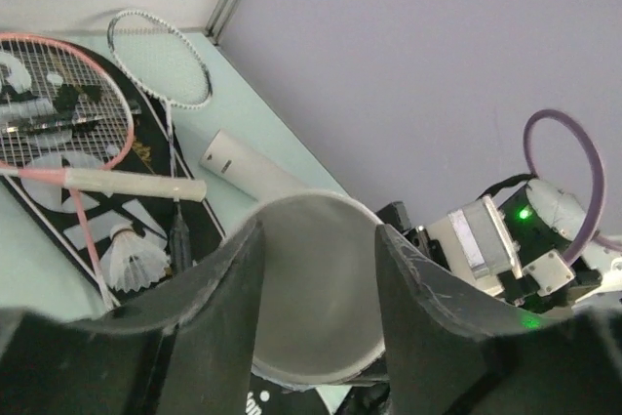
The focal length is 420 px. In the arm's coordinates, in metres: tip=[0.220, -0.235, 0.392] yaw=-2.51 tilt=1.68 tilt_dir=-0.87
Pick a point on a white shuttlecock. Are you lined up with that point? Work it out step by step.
White shuttlecock: at (136, 261)
Spot straight below the gripper: (299, 250)
Error right in the picture ≈ -0.023 m
Error up in the picture ≈ 0.202 m (measured in the arm's xy plane; from this camera angle, the point appears below the landing spot)
Picture right, in the arm's axes = (cos(yaw), sin(yaw)) = (cos(-2.51), sin(-2.51)) = (-0.807, -0.590)
Picture up, in the arm's axes = (-sin(yaw), cos(yaw)) = (0.590, -0.807)
Move = error right × picture right + error up × picture up = -0.023 × (-0.807, -0.590) + 0.202 × (0.590, -0.807) = (0.138, -0.149) m
Goal = tip + move = (0.220, -0.235) + (0.138, -0.149) = (0.358, -0.384) m
Length of the move = √(0.138² + (-0.149)²) = 0.203 m
Lined up (within 0.02 m)? 0.203 ≥ 0.02, so no
